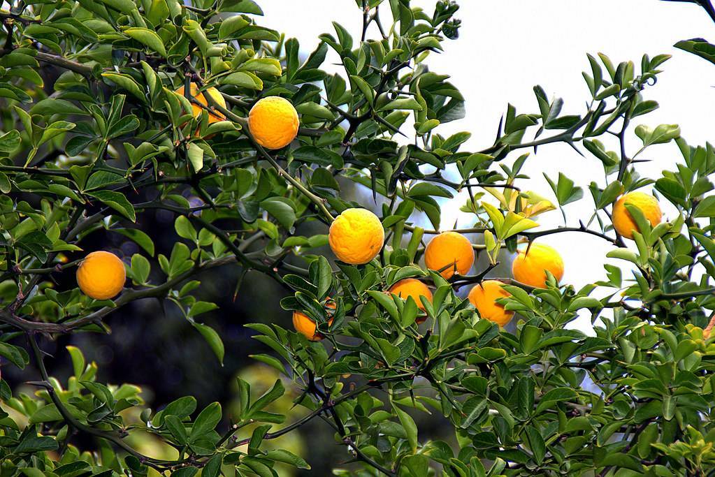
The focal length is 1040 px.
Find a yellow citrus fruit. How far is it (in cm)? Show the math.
Position in the image: (356, 236)
Edge pixels: (341, 259), (371, 212)
Size in the image = sqrt((371 - 341)**2 + (259 - 212)**2) = 56 px
Actual size ~ 4.3 cm
Depth = focal length * actual size / size in the image = 1040 * 4.3 / 56 = 79.9 cm
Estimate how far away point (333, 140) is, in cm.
86.8
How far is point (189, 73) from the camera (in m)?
0.822
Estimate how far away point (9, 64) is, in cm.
86.0
